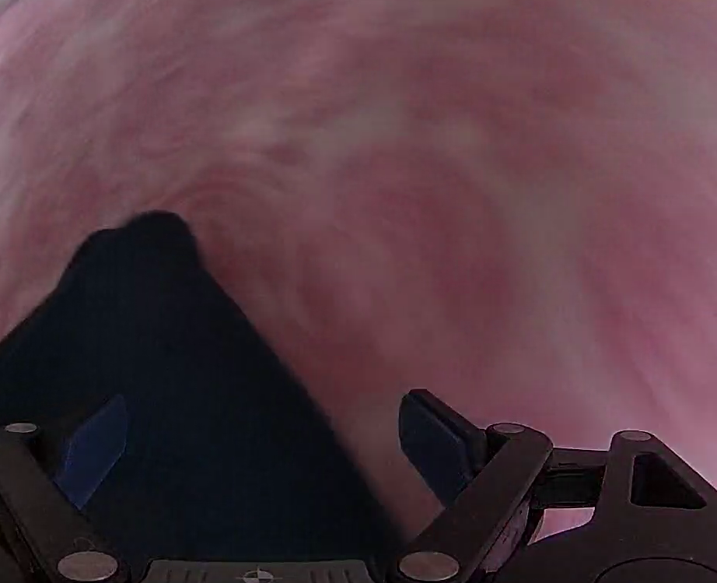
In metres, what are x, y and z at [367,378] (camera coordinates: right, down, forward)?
(0.004, 0.037, 0.243)

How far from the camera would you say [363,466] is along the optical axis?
0.21 metres

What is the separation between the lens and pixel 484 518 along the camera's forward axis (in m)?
0.07

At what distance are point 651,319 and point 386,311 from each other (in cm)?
11.6

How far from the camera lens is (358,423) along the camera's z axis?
22.8 centimetres

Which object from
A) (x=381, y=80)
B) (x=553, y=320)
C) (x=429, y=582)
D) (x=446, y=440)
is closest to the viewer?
(x=429, y=582)

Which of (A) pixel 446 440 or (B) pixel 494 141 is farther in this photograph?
(B) pixel 494 141

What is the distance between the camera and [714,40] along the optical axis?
0.25 meters

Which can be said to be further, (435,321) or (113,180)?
(113,180)

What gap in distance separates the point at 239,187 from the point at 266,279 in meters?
0.07

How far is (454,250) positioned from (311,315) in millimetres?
72

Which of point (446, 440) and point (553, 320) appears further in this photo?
point (553, 320)

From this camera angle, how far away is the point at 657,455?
0.09 m

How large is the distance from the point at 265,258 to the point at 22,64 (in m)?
0.41

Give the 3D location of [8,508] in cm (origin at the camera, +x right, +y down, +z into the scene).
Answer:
(-4.6, 3.0, 6.4)

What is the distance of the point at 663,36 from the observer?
0.27 m

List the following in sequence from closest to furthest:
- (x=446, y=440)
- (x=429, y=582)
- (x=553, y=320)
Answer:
(x=429, y=582), (x=446, y=440), (x=553, y=320)

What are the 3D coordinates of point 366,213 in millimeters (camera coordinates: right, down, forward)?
(4, -38, 286)

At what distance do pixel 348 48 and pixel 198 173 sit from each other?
12.6cm

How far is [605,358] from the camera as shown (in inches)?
8.38

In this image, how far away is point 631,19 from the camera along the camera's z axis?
281 millimetres

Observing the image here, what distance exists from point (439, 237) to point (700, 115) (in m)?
0.15

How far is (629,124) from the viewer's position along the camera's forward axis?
25.4cm
